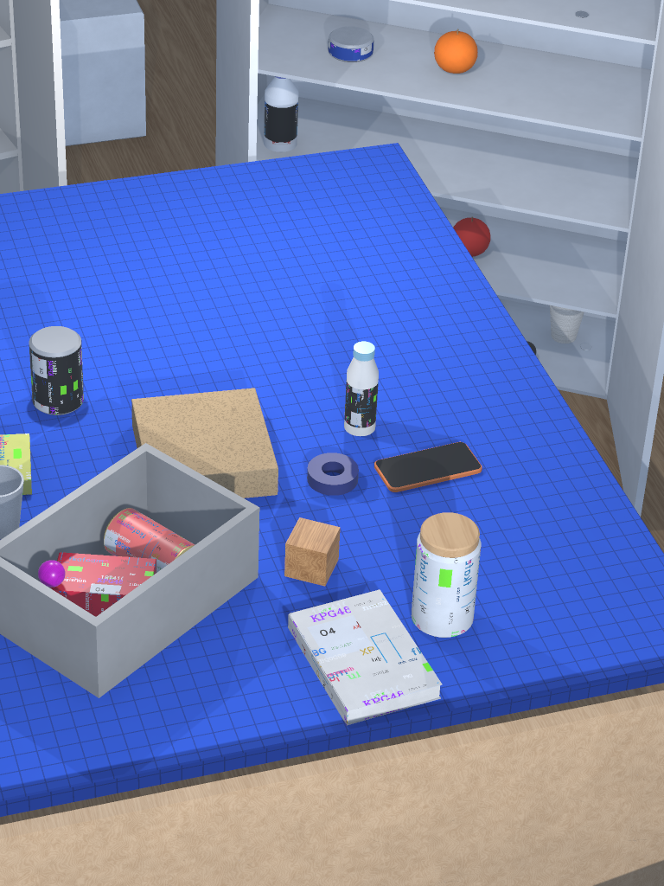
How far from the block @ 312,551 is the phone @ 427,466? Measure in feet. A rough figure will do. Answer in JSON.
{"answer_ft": 1}
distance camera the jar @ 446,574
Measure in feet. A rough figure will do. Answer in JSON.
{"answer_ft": 9}
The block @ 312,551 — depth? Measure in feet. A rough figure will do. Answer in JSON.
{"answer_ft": 9}
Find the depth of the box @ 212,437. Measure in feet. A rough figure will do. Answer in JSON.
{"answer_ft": 10}
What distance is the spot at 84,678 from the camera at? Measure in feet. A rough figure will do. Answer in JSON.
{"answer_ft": 9}
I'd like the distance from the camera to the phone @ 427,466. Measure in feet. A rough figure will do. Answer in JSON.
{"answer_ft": 10}
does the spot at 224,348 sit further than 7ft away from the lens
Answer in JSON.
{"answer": true}
